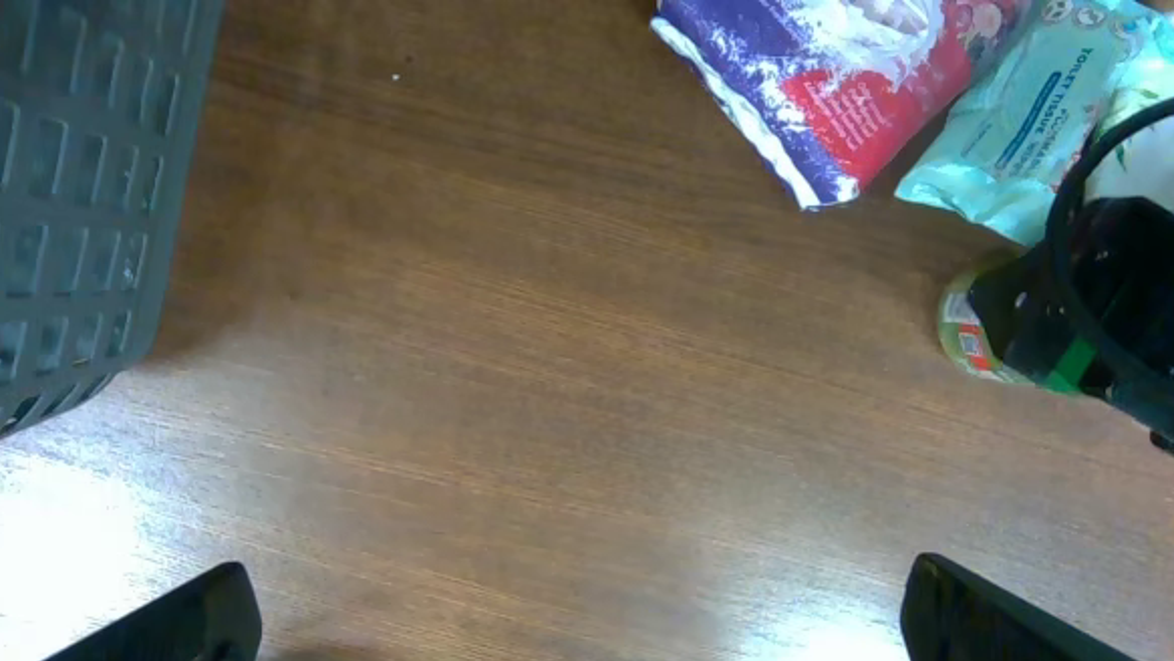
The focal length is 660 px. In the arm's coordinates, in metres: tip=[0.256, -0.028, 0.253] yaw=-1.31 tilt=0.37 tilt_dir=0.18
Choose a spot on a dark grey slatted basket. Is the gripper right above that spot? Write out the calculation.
Dark grey slatted basket: pixel (41, 202)
Spot straight below the gripper: (567, 385)
Offset right in the image ≈ -0.189 m
Offset up in the image ≈ 0.077 m
Image right, in the arm's axes = (cos(yaw), sin(yaw)) = (cos(-1.31), sin(-1.31)) = (0.258, -0.966)
Image up, in the arm's axes = (-sin(yaw), cos(yaw)) = (0.966, 0.258)
Move = offset right × image right + offset up × image up = -0.189 × (0.258, -0.966) + 0.077 × (0.966, 0.258) = (0.026, 0.202) m
Goal = tip + move = (0.256, -0.028) + (0.026, 0.202) = (0.282, 0.174) m
Distance to move = √(0.026² + 0.202²) = 0.204 m
Lined up (within 0.02 m)? 0.204 ≥ 0.02, so no
